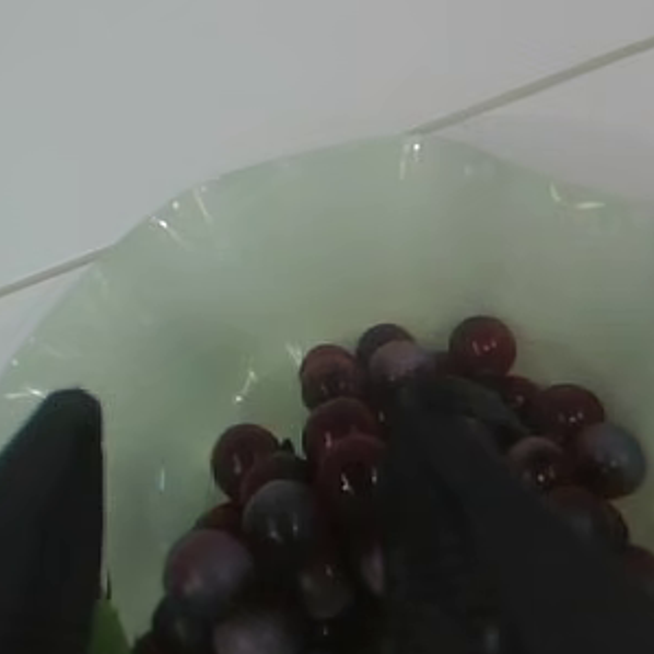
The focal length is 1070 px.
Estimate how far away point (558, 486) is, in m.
0.253
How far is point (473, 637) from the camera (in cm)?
8.3
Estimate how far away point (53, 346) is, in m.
0.327
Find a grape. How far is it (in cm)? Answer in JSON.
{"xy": [248, 442], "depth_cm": 26.5}
